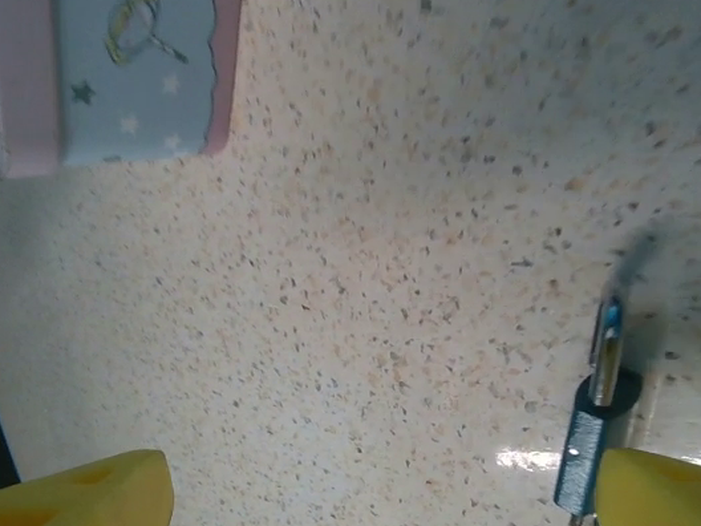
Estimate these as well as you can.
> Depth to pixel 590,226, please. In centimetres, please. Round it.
11cm or so.
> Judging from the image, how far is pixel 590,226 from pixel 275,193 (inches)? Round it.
My estimate is 4in.
